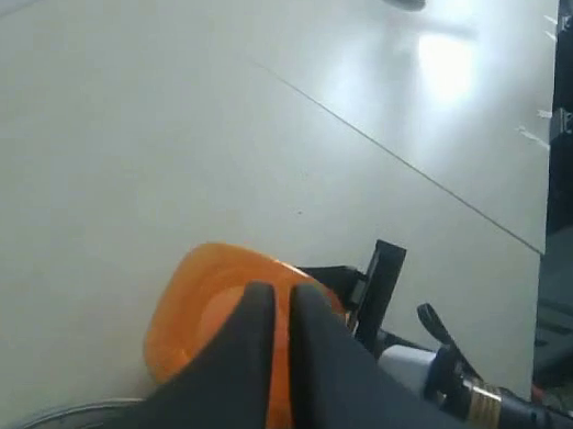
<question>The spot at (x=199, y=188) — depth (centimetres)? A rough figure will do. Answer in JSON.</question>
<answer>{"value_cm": 55}</answer>
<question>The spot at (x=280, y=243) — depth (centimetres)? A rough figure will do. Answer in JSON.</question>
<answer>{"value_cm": 54}</answer>
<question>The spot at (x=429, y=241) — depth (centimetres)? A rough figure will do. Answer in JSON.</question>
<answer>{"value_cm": 63}</answer>
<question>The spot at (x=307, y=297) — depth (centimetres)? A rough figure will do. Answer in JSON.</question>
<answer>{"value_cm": 11}</answer>
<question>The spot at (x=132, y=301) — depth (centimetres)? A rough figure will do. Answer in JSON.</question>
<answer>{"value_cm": 44}</answer>
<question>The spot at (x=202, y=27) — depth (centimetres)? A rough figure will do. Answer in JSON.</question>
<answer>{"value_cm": 72}</answer>
